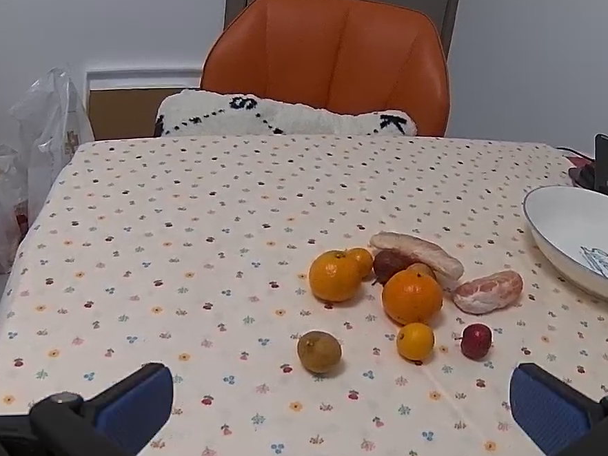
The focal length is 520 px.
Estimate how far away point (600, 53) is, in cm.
119.6
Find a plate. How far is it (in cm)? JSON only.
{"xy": [599, 241], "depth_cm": 51.7}
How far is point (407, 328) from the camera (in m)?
0.34
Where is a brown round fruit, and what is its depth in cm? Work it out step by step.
Location: (320, 353)
Endpoints: (297, 352), (341, 352)
Span in the image = 341 - 297 = 44 px
True span: about 2.7 cm
Depth = focal length * true span / span in the image = 520 * 2.7 / 44 = 31.9 cm
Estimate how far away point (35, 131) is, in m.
1.39
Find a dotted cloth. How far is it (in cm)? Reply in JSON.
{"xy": [174, 253], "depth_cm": 40.3}
